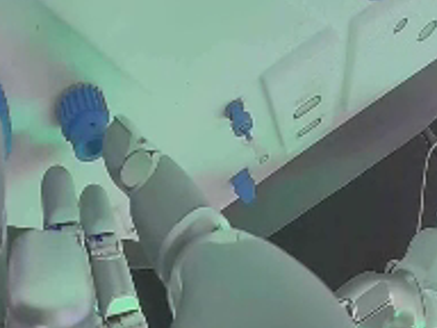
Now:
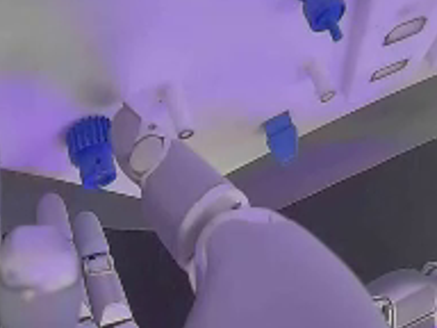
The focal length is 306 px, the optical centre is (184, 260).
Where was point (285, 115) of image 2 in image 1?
[245, 171]
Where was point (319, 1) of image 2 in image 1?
[239, 121]
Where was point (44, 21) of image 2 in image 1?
[101, 160]
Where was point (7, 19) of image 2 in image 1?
[85, 162]
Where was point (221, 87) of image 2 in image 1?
[195, 168]
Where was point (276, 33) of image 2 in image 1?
[221, 135]
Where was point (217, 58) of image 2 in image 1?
[189, 156]
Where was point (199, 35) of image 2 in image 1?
[177, 149]
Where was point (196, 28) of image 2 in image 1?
[175, 146]
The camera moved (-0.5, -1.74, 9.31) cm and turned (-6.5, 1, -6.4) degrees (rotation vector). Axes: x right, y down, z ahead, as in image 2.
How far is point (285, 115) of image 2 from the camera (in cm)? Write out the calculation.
Match in image 1: (245, 171)
Lens distortion: too large to triangulate
Depth: about 18.4 cm
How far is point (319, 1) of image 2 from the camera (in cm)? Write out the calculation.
Match in image 1: (239, 121)
Lens distortion: too large to triangulate
Depth: about 8.1 cm
